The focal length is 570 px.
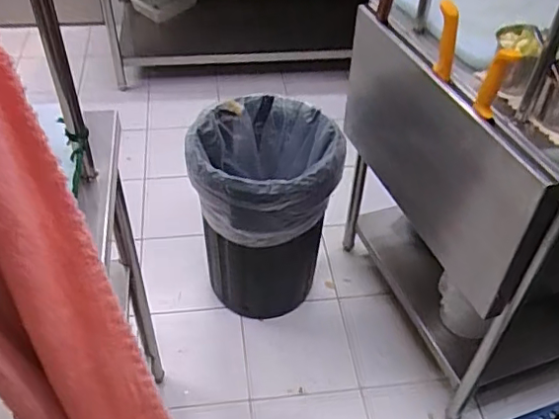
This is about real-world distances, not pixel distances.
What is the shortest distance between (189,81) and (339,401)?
151.6 cm

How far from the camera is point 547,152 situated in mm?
947

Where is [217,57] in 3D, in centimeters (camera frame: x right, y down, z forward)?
(-25.8, -63.4, 237.9)

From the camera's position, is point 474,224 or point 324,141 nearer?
point 474,224

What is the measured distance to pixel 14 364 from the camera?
17.02 inches

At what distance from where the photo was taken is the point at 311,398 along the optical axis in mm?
1531

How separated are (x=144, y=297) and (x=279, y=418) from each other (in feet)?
1.766

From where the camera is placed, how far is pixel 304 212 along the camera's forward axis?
1375mm

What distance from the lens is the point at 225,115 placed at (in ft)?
4.806

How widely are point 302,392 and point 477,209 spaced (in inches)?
26.54

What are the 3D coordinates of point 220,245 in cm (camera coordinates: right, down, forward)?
(-15.4, 9.5, 149.2)

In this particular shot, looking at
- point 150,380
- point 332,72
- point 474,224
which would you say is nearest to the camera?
point 150,380

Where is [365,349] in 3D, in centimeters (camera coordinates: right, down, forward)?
(25.1, 40.6, 165.1)

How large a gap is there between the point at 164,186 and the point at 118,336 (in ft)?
5.597

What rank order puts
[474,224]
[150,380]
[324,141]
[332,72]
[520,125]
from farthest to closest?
[332,72], [324,141], [474,224], [520,125], [150,380]

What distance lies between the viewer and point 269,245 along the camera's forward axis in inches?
56.68

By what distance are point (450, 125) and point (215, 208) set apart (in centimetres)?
57.2

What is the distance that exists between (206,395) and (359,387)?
416 mm

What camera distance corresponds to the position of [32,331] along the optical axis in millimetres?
412

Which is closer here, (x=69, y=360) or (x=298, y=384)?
(x=69, y=360)

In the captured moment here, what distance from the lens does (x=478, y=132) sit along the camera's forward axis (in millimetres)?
1195

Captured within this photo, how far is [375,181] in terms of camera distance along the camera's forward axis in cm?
168.0

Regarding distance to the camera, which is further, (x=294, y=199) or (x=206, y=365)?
(x=206, y=365)
